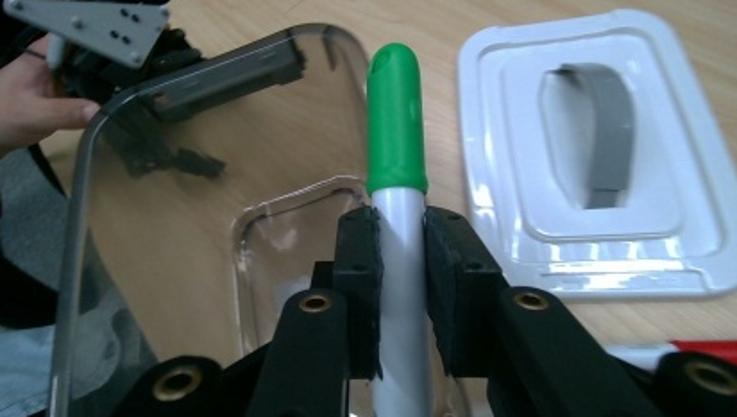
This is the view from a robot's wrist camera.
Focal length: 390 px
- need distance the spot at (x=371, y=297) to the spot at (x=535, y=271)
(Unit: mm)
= 208
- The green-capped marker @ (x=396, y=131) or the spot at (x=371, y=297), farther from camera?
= green-capped marker @ (x=396, y=131)
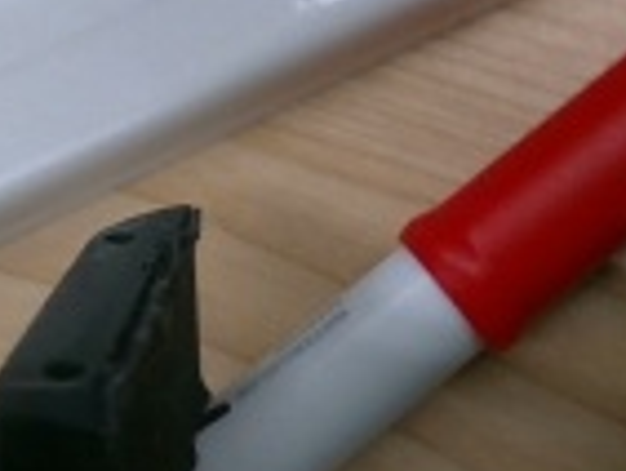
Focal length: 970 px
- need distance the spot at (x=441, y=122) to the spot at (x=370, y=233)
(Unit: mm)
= 16
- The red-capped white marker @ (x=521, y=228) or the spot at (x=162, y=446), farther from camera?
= red-capped white marker @ (x=521, y=228)
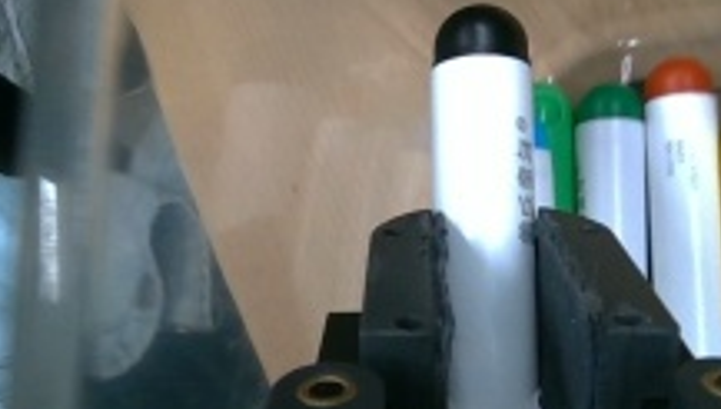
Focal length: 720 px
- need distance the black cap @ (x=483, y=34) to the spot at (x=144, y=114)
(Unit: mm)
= 166
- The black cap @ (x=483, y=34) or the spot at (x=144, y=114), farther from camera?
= spot at (x=144, y=114)
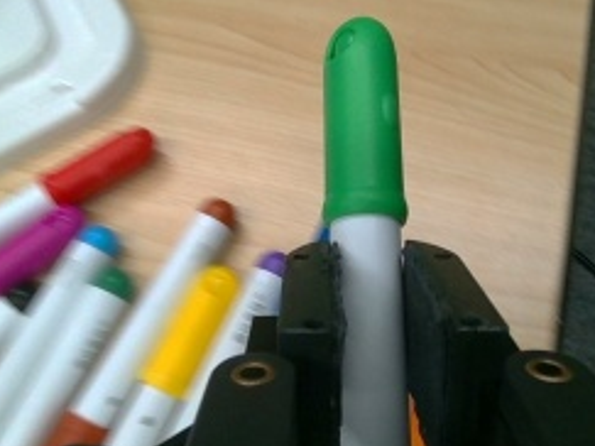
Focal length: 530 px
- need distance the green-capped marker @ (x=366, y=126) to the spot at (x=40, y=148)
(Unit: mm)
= 181
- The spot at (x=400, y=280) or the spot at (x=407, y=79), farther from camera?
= spot at (x=407, y=79)
